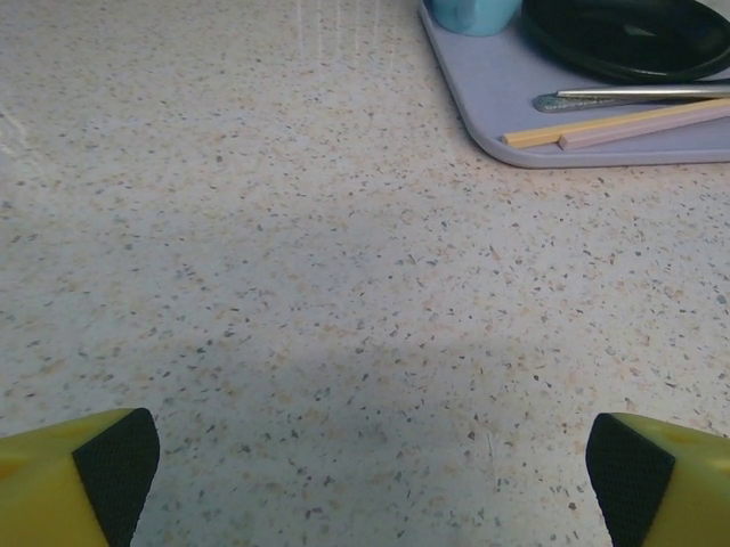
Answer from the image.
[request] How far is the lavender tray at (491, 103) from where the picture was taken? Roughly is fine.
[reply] 28 cm
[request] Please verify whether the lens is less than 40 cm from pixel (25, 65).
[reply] Yep
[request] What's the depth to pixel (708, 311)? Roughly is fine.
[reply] 20 cm
